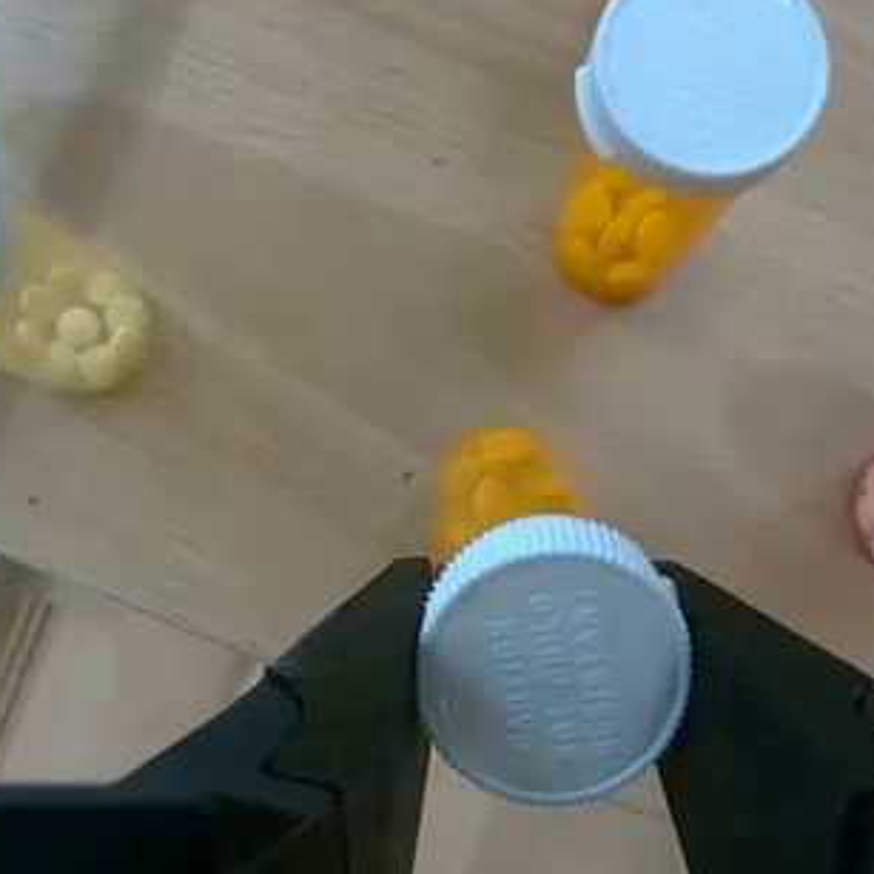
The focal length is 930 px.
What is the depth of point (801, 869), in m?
0.066
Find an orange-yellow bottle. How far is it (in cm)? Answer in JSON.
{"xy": [502, 468], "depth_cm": 14.0}
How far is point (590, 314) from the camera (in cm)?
15.4
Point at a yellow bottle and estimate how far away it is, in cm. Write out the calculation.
Position in the image: (704, 72)
Opposite edges: (592, 44), (739, 191)
Apparent size = sqrt((739 - 592)^2 + (191 - 44)^2) = 208 px
Real size: about 2.2 cm
Distance from the camera = focal length * real size / apparent size = 930 * 2.2 / 208 = 9.8 cm
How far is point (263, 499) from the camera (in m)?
0.156
